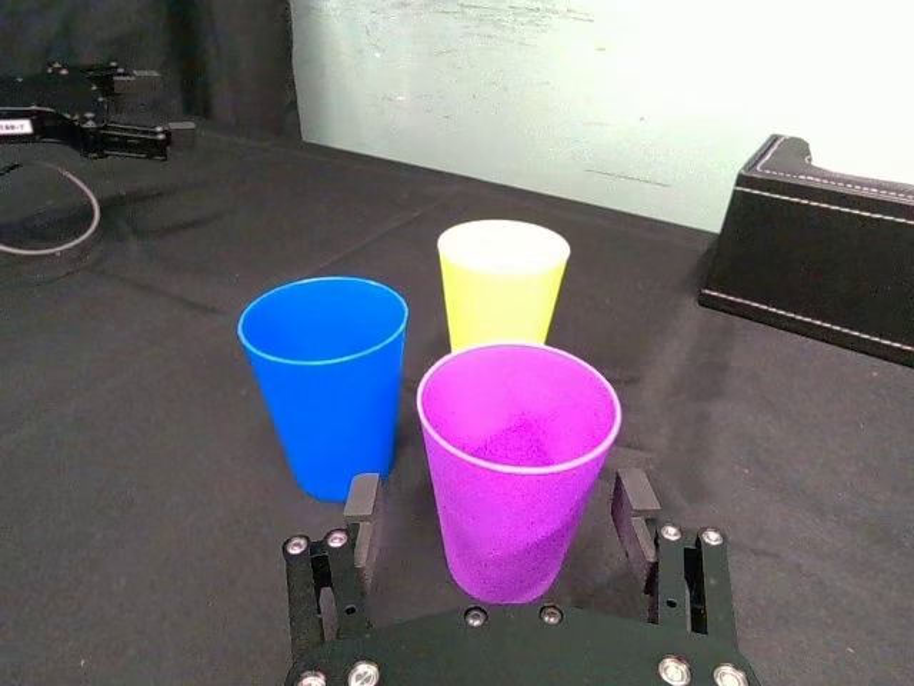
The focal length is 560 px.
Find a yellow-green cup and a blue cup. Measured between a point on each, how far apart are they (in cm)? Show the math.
Yellow-green cup: at (516, 296), depth ≈ 25.1 cm
Blue cup: at (322, 339), depth ≈ 25.3 cm
Gap in the image plane ≈ 8.9 cm
Depth gap = 25.3 − 25.1 = 0.2 cm
Straight-line distance = √(gap in the image plane² + depth gap²) = √(8.9² + 0.2²) = 8.9 cm
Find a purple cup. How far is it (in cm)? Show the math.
Location: (521, 420)
Edges: (507, 343), (552, 582)
Apparent span = √((552 − 507)² + (582 − 343)²) = 243 px
Real span ≈ 8.9 cm
Depth = focal length × real span / apparent span = 560 × 8.9 / 243 = 20.5 cm
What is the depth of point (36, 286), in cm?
38.8
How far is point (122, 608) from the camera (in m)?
0.200
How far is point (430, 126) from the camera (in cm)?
92.1
